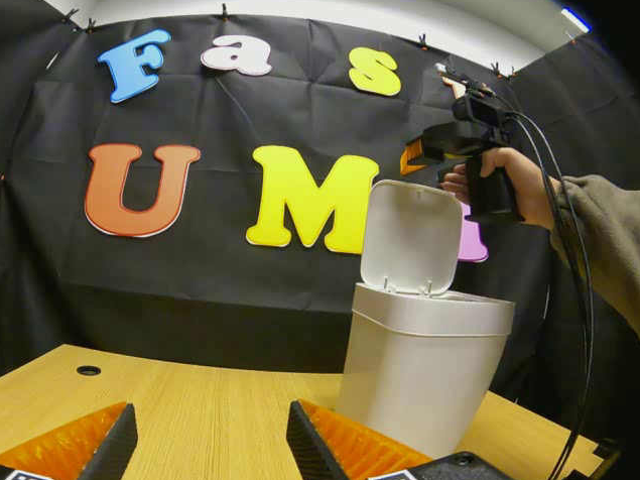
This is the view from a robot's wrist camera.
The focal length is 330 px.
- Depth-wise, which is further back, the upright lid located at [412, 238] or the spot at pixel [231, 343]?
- Looks like the spot at pixel [231, 343].
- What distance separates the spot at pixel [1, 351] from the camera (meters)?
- The depth is 0.487 meters.
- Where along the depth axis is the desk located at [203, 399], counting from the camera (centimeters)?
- The depth is 48.1 centimeters.
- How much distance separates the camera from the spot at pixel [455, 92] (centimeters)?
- I'd estimate 107.8 centimeters.
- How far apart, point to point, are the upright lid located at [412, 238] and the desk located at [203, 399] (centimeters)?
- I get 48.6 centimeters.
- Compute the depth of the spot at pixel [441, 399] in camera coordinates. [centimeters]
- The camera is 33.8 centimeters from the spot at pixel [441, 399].
